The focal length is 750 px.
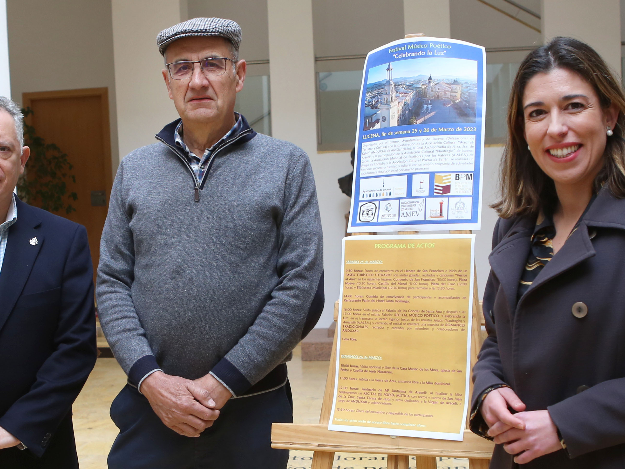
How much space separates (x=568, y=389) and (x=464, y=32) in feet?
30.2

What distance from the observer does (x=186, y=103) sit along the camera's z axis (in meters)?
1.86

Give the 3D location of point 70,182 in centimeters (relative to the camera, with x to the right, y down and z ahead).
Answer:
(-288, -62, 880)

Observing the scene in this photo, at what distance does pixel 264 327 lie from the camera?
1755mm

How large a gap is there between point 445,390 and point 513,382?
0.26m

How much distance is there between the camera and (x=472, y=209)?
5.78ft

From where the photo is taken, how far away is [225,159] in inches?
74.7

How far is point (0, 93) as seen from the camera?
4.24 m

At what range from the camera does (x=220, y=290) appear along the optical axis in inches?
70.3

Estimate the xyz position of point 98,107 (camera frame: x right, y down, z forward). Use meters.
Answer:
(-2.52, -1.49, 8.76)

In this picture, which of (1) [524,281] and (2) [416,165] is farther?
(2) [416,165]

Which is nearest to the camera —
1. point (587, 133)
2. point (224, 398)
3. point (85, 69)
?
point (587, 133)

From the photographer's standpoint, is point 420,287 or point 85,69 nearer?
point 420,287

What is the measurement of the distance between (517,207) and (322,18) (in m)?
8.81

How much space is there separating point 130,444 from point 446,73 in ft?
3.88

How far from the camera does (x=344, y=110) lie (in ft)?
26.2

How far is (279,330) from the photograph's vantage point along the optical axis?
1765mm

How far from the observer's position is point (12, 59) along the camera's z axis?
8.71 metres

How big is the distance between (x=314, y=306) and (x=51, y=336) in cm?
67

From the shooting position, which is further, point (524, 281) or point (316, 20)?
point (316, 20)

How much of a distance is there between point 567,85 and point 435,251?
48cm

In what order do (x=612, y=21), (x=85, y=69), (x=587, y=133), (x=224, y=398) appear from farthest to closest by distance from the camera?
1. (x=85, y=69)
2. (x=612, y=21)
3. (x=224, y=398)
4. (x=587, y=133)

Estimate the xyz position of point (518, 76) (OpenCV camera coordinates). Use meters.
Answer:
(0.40, -0.31, 1.52)
